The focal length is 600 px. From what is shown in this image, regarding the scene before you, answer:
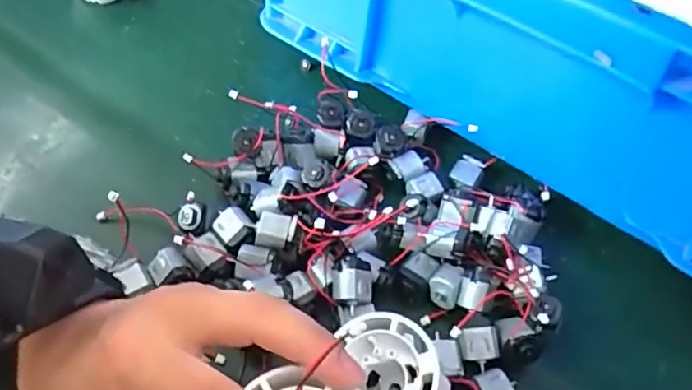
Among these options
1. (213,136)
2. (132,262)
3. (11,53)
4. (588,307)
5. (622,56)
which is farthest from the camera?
(11,53)

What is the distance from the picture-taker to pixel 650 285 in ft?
1.107

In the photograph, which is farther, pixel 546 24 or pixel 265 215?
pixel 265 215

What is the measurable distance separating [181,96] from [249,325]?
24.8cm

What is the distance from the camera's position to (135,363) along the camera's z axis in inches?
7.71

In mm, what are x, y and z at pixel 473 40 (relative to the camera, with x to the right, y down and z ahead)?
(71, -86, 336)

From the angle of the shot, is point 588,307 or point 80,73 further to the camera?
point 80,73

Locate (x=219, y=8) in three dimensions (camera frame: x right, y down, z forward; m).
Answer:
(-0.101, -0.148, 0.480)

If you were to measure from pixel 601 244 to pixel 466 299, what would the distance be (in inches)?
3.79

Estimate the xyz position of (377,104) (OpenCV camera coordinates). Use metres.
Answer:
(0.022, -0.063, 0.419)

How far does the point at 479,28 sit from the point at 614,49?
0.267 feet

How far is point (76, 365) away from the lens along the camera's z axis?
0.692ft

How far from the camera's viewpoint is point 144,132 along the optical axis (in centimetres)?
39.8

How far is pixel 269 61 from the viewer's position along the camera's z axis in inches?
16.89

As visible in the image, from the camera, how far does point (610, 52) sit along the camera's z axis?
0.262 meters

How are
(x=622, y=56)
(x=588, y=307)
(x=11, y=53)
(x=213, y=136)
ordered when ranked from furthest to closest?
(x=11, y=53), (x=213, y=136), (x=588, y=307), (x=622, y=56)

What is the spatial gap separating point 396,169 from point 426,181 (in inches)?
0.76

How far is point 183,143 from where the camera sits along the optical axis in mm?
393

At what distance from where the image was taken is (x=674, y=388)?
32.6 cm

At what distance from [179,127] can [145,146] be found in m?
0.027

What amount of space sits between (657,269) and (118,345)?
28.4 centimetres

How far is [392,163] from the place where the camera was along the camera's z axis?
36.9 cm

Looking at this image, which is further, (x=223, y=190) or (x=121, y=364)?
(x=223, y=190)
